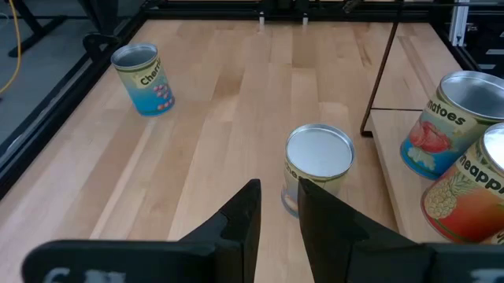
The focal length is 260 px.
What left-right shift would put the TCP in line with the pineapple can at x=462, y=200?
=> 6.4 inches right
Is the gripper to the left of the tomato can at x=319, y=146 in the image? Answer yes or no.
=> yes
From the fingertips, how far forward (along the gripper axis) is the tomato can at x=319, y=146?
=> roughly 5.6 inches
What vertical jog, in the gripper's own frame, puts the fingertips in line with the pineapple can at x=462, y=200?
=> 2.4 inches down
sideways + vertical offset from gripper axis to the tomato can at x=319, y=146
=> 2.1 inches right, then 1.3 inches down
